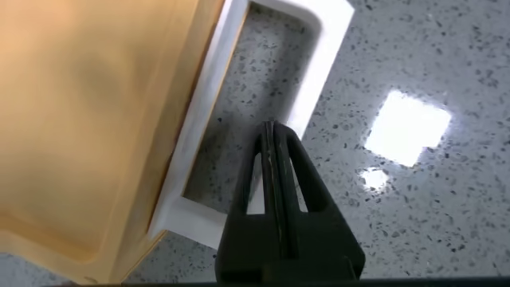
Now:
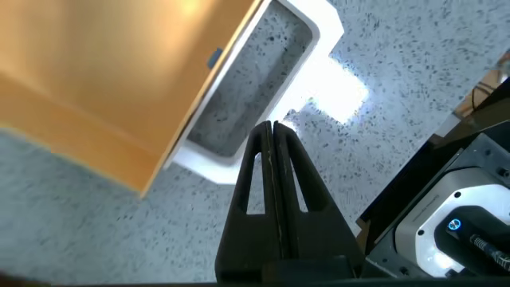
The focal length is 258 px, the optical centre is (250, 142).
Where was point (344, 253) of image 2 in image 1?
on the gripper
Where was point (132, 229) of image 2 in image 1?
out of view
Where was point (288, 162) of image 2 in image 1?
on the gripper
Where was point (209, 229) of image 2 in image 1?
out of view
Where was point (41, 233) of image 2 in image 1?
out of view
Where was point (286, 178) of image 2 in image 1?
on the gripper
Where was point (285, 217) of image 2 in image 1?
on the gripper
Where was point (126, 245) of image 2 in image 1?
out of view
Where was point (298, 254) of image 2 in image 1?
on the gripper
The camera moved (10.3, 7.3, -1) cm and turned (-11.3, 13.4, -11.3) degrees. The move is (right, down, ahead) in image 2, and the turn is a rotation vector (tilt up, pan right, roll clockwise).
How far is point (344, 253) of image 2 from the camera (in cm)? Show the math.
In image 1: it moves with the camera, so can't triangulate
Estimated depth ≈ 6.4 cm
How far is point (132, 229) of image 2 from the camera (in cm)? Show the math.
In image 1: out of view, so can't triangulate
Estimated depth ≈ 24.2 cm
